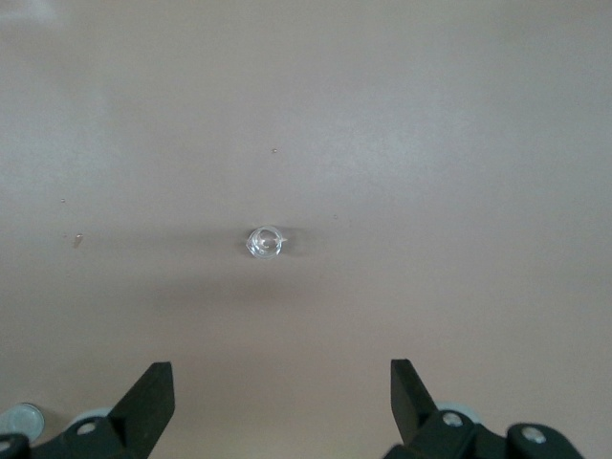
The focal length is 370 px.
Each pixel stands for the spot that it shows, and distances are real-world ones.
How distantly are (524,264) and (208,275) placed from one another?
21.33 inches

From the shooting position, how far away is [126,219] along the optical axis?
627 mm

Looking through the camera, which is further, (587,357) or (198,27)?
(587,357)

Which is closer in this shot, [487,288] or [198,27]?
[198,27]

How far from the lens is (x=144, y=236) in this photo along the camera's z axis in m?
0.630

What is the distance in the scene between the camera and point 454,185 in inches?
24.19

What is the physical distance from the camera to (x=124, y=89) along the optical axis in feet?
1.968

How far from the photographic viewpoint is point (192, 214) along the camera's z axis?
0.624 meters

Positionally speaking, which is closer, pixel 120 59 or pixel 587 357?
pixel 120 59

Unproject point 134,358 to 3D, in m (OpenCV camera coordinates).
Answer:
(-0.311, 0.227, 0.657)

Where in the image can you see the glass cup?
(264, 243)

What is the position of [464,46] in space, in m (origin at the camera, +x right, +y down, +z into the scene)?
(0.249, -0.295, 0.587)

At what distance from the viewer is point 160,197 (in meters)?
0.621

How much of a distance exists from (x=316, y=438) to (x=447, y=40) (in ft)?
2.361

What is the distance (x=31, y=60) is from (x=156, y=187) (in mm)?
283

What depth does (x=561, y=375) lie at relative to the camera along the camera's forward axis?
65.3 cm

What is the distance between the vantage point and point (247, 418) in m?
0.671

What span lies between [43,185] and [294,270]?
1.471 feet
